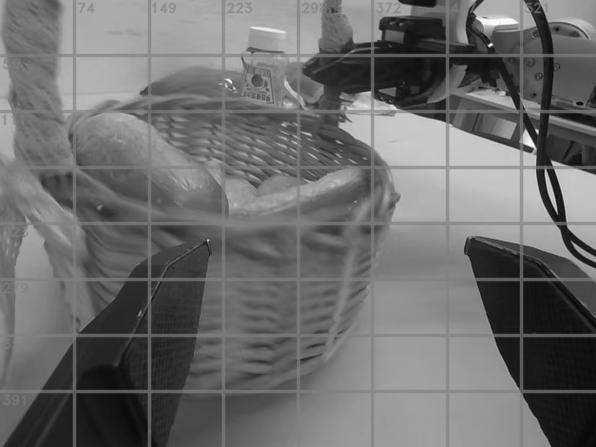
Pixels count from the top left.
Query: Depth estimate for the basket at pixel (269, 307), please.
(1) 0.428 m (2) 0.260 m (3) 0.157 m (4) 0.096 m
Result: 3
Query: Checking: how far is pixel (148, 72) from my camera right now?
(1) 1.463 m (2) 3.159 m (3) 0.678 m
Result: 3
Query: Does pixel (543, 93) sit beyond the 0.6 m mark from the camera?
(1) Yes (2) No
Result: 2
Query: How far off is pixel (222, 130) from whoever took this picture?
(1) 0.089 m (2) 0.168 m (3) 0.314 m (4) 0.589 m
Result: 3
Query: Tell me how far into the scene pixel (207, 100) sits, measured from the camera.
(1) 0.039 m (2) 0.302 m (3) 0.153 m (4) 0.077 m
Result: 2
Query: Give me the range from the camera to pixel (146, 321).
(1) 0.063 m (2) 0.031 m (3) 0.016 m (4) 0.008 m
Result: 1
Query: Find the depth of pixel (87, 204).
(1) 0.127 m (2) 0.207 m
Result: 1
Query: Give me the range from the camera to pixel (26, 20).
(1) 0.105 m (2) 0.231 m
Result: 1
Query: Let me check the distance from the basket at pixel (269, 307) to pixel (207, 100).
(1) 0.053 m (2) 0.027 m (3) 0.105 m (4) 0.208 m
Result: 4
